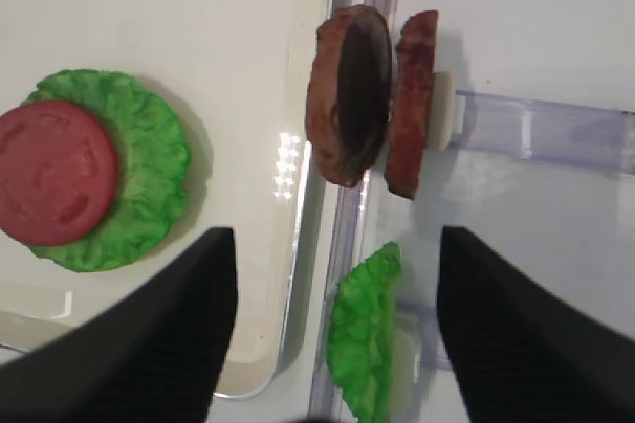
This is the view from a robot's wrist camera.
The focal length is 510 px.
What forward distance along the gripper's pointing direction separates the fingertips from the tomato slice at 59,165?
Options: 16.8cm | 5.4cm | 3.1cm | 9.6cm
16.8cm
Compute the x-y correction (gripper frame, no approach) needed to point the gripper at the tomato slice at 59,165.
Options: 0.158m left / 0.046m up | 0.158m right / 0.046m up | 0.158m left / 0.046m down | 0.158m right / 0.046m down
0.158m left / 0.046m down
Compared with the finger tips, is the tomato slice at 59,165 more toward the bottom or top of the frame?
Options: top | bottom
top
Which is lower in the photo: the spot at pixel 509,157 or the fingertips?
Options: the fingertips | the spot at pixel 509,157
the fingertips
